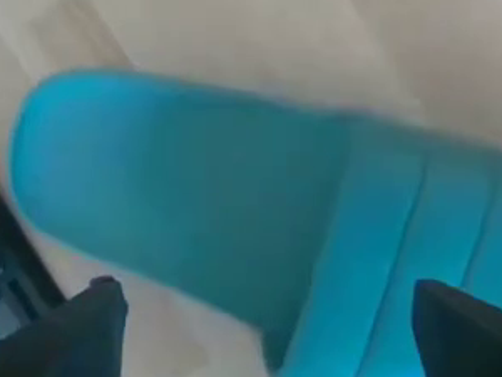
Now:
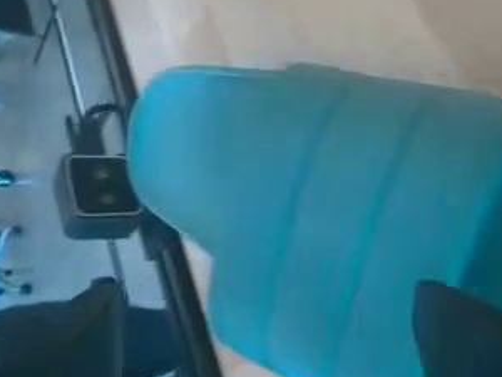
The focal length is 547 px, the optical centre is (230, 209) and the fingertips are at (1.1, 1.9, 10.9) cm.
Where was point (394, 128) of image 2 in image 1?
[483, 188]
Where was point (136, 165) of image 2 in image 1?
[20, 185]
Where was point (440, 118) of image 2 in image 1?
out of view
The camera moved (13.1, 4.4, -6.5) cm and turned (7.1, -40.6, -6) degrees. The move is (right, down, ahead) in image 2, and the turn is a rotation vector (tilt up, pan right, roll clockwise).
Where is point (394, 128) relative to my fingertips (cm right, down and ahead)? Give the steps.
Same point in image 1: (483, 188)
Lens distortion: small
Corrected for the turn = (483, 188) rotated by (-7.1, 40.6, 6) degrees = (1433, 373)
Parallax in x = 1433 - 394 = 1039 px
Pixels from centre = 1433 - 230 = 1203 px
Depth = (focal length * move right - pixels from centre * move ahead) / parallax = (547 * 13.1 - 1203 * (-6.5)) / 1039 = (7165.7 - (-7819.5)) / 1039 = 14985.2 / 1039 = 14.4 cm
Right of the camera = (x - centre x) * depth / focal length = (394 - 230) * 14.4 / 547 = 4.3 cm
Down from the camera = (y - centre y) * depth / focal length = (128 - 209) * 14.4 / 547 = -2.1 cm
From the fingertips = (right, down, depth) - fingertips = (4.3, -2.1, 14.4) - (1.1, 1.9, 10.9) = (3.2, -4.0, 3.5) cm
Between the fingers? no
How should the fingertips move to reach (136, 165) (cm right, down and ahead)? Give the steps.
Same point in image 1: (20, 185)
Lens distortion: small
Corrected for the turn = (20, 185) rotated by (-7.1, 40.6, 6) degrees = (424, 255)
Parallax in x = 424 - 136 = 288 px
Pixels from centre = 424 - 230 = 194 px
Depth = (focal length * move right - pixels from centre * move ahead) / parallax = (547 * 13.1 - 194 * (-6.5)) / 288 = (7165.7 - (-1261)) / 288 = 8426.7 / 288 = 29.3 cm
Right of the camera = (x - centre x) * depth / focal length = (136 - 230) * 29.3 / 547 = -5.0 cm
Down from the camera = (y - centre y) * depth / focal length = (165 - 209) * 29.3 / 547 = -2.4 cm
From the fingertips = (right, down, depth) - fingertips = (-5.0, -2.4, 29.3) - (1.1, 1.9, 10.9) = (-6.1, -4.3, 18.4) cm
Between the fingers? no
